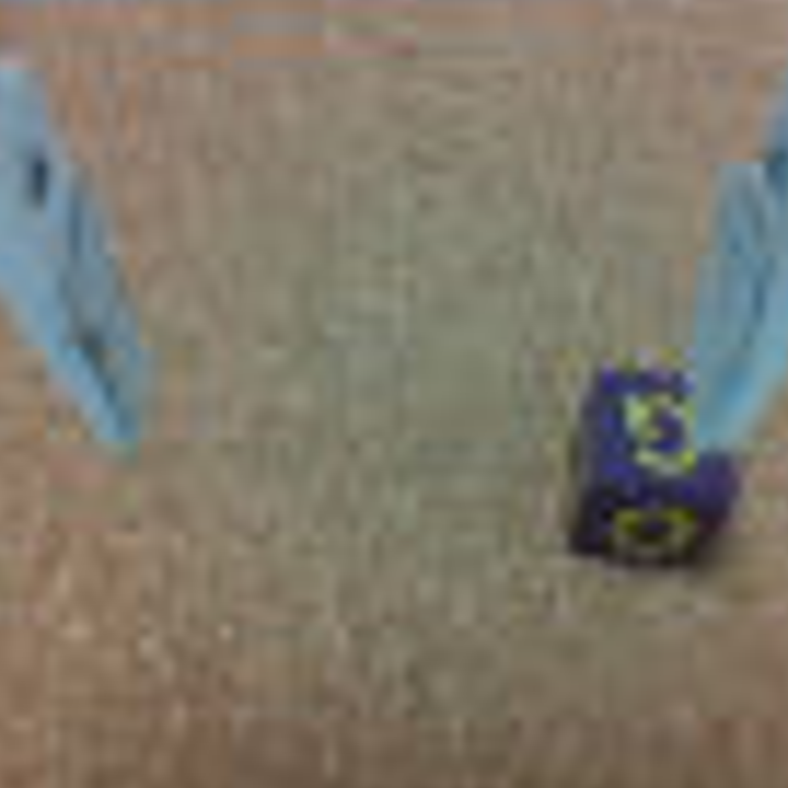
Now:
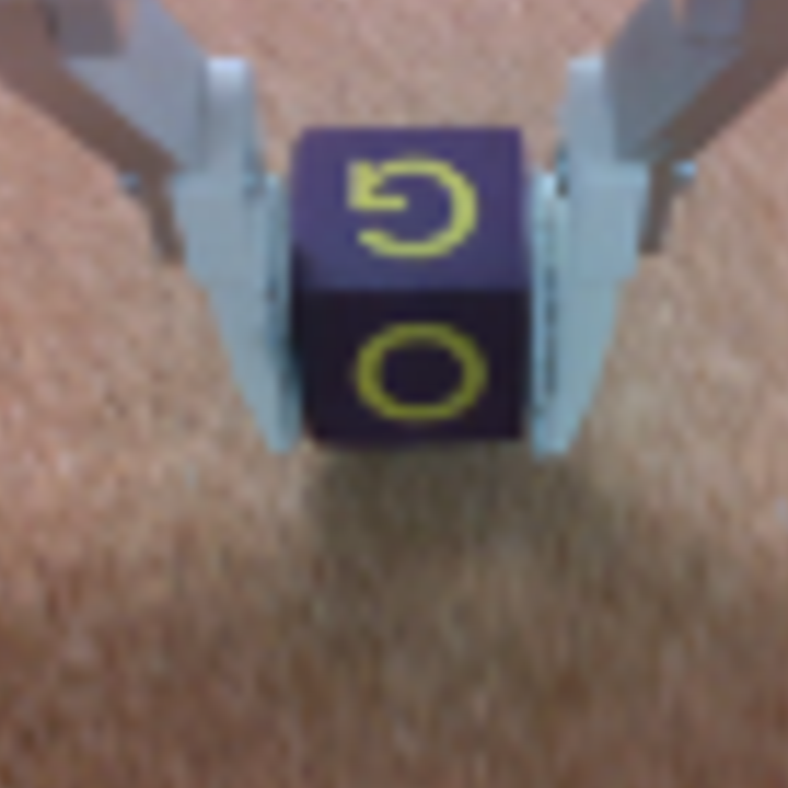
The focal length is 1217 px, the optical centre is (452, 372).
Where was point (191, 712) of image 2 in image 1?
[548, 644]
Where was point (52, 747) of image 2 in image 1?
[480, 675]
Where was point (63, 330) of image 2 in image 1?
[368, 405]
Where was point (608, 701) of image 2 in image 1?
[772, 603]
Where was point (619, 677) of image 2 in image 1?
[774, 589]
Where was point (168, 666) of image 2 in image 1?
[525, 619]
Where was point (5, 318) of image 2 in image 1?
[328, 401]
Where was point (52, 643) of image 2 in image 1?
[453, 615]
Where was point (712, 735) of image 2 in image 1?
out of view
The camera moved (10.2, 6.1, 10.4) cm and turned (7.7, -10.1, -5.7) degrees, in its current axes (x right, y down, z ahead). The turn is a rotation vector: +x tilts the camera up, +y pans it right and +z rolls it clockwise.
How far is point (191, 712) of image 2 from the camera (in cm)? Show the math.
Match in image 1: (548, 644)
Lens distortion: small
Without the rotation = (548, 644) rotated by (-7.7, 10.1, 5.7) degrees = (740, 853)
Parallax in x = 740 - 191 = 549 px
Pixels from centre = 740 - 452 = 288 px
Depth = (focal length * move right - pixels from centre * move ahead) / parallax = (1217 * 10.2 - 288 * 10.4) / 549 = (12413.4 - 2995.2) / 549 = 9418.2 / 549 = 17.2 cm
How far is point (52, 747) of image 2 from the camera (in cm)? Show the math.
Match in image 1: (480, 675)
Lens distortion: small
Without the rotation = (480, 675) rotated by (-7.7, 10.1, 5.7) degrees = (663, 876)
Parallax in x = 663 - 52 = 611 px
Pixels from centre = 663 - 452 = 211 px
Depth = (focal length * move right - pixels from centre * move ahead) / parallax = (1217 * 10.2 - 211 * 10.4) / 611 = (12413.4 - 2194.4) / 611 = 10219 / 611 = 16.7 cm
